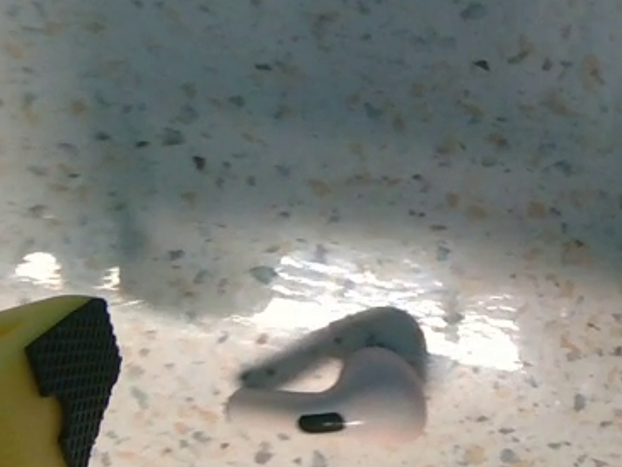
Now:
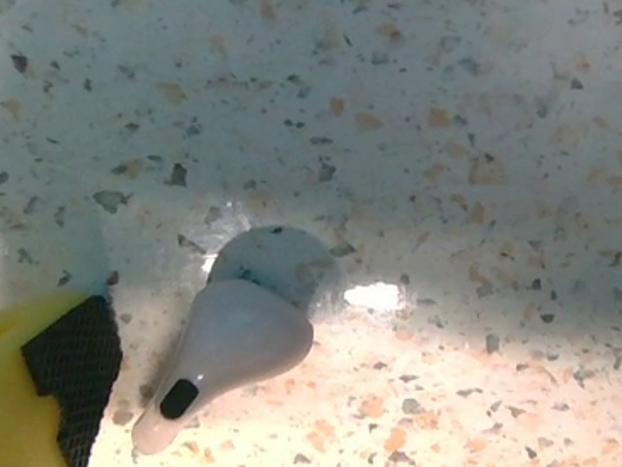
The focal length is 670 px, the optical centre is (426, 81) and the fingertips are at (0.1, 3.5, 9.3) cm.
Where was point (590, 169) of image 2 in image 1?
out of view
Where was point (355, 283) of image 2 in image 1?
[463, 347]
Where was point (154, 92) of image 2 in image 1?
[304, 187]
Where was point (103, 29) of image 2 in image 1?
[266, 137]
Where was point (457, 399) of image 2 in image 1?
[548, 451]
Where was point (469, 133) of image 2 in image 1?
[562, 223]
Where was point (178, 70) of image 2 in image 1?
[324, 170]
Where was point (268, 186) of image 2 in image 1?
[393, 265]
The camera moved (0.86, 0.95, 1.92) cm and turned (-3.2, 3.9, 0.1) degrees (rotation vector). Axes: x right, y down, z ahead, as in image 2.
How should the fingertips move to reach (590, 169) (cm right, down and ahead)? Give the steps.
Same point in image 1: out of view, so can't triangulate
Depth ≈ 9.1 cm
Right of the camera = (x - centre x) * depth / focal length = (590 - 426) * 9.1 / 670 = 2.2 cm
Down from the camera = (y - centre y) * depth / focal length = (169 - 81) * 9.1 / 670 = 1.2 cm
From the fingertips = (right, down, depth) - fingertips = (2.2, 1.2, 9.1) - (0.1, 3.5, 9.3) = (2.1, -2.3, -0.2) cm
Between the fingers? no
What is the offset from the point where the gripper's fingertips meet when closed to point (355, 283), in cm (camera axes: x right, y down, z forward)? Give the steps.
Same point in image 1: (463, 347)
Lens distortion: small
Without the rotation = (463, 347) rotated by (3.2, -3.9, -0.1) degrees = (417, 304)
Disparity in x = 417 - 355 = 62 px
Pixels from centre = 417 - 426 = -9 px
Depth = (focal length * move right - pixels from centre * move ahead) / disparity = (670 * 0.86 - (-9) * 1.92) / 62 = (576.2 - (-17.28)) / 62 = 593.48 / 62 = 9.6 cm
Right of the camera = (x - centre x) * depth / focal length = (355 - 426) * 9.6 / 670 = -1.0 cm
Down from the camera = (y - centre y) * depth / focal length = (283 - 81) * 9.6 / 670 = 2.9 cm
From the fingertips = (right, down, depth) - fingertips = (-1.0, 2.9, 9.6) - (0.1, 3.5, 9.3) = (-1.1, -0.6, 0.3) cm
Between the fingers? yes
